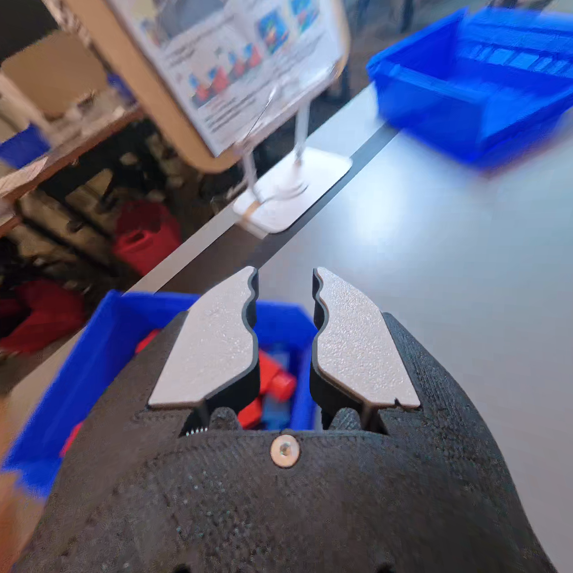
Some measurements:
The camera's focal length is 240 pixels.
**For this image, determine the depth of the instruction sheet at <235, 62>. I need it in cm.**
Approximately 30 cm

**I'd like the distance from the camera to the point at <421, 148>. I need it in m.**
Approximately 0.46 m

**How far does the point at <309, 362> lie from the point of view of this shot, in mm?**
Approximately 261 mm

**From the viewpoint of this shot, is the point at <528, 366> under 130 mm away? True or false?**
False

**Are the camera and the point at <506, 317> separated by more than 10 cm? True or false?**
True

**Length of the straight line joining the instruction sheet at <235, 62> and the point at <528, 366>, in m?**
Approximately 0.49 m

